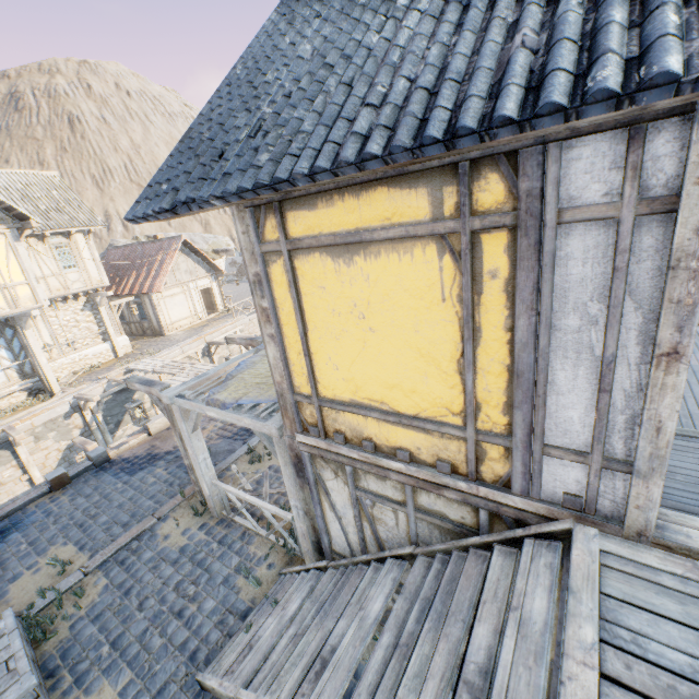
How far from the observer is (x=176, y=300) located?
2386cm

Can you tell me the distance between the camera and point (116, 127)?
7294 centimetres

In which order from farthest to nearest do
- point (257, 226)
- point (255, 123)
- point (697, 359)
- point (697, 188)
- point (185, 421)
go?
point (185, 421)
point (697, 359)
point (257, 226)
point (255, 123)
point (697, 188)

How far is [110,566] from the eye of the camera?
674cm

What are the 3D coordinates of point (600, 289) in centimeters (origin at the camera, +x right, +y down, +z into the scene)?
(159, -38, 222)

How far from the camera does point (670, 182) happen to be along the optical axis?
1.88 metres

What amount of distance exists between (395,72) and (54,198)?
22.4 meters

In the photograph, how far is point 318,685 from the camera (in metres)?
3.10

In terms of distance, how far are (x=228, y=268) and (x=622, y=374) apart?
46941 mm

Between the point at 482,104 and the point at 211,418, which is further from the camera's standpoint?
the point at 211,418

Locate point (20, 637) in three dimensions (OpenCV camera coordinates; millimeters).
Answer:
(-4623, 4040, 4906)

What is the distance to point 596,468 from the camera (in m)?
2.61

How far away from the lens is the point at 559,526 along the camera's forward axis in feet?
9.18

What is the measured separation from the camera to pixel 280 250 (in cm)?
353

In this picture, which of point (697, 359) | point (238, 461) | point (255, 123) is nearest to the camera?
point (255, 123)

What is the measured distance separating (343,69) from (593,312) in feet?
8.94

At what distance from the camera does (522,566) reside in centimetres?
275

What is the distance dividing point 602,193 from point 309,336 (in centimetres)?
271

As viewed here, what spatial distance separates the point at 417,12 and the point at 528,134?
177 cm

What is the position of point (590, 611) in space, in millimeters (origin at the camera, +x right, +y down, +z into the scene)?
(1505, 1634, 2184)

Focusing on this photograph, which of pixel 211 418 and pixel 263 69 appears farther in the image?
pixel 211 418

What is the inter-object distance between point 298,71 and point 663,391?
3938mm

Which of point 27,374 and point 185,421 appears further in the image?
point 27,374
